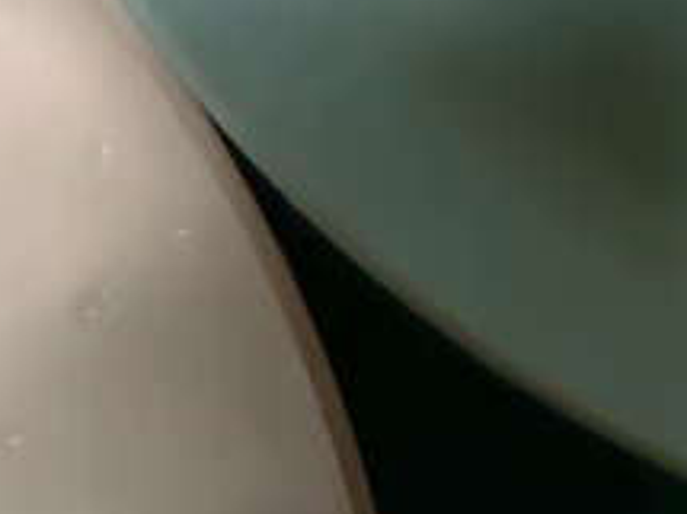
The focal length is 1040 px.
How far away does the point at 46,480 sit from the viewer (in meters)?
0.106

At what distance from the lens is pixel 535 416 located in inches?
3.84

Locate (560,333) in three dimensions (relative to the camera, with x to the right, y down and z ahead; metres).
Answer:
(0.019, 0.007, 0.088)

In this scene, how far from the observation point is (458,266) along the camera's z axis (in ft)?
0.290

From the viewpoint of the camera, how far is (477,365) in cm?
9.9

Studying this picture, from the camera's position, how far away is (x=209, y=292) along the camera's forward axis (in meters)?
0.099

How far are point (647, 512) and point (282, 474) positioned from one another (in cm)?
3.5

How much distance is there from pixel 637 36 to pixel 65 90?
0.054 metres

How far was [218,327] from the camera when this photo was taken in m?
0.099

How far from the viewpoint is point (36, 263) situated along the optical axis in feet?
0.343

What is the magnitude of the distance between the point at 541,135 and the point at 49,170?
4.8 centimetres

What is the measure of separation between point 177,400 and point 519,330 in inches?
1.35

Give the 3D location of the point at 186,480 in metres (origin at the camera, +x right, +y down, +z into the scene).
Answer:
(-0.015, 0.022, 0.101)

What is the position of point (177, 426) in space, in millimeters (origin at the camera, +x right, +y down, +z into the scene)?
(-16, 16, 101)

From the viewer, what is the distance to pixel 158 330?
10.1 centimetres

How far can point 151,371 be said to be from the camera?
0.101m

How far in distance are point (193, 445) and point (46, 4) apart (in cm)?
4.5
